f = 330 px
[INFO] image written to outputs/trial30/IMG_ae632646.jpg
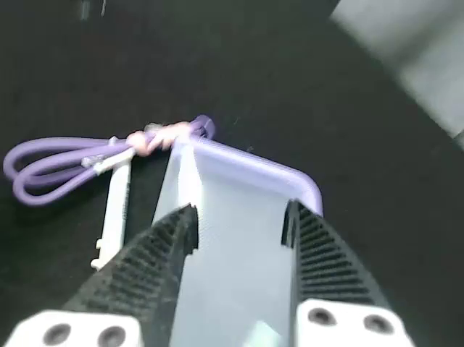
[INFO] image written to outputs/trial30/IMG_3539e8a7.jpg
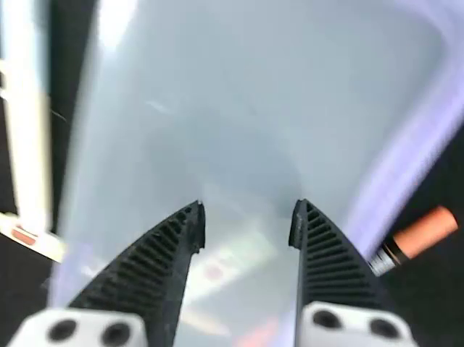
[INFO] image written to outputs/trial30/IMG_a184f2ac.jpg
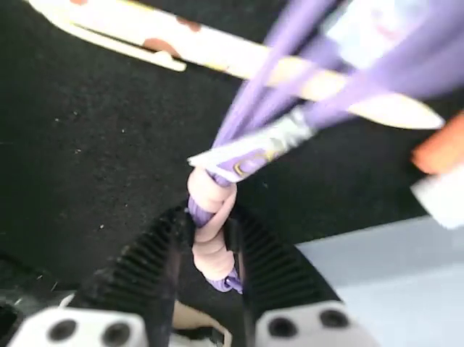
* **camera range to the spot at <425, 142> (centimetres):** 12.2
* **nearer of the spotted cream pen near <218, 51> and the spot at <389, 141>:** spotted cream pen near <218, 51>
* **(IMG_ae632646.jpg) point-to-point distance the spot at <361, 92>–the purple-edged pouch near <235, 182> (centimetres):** 17.0
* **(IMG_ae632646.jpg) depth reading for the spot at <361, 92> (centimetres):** 33.8
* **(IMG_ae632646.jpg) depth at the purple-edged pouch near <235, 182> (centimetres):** 27.6
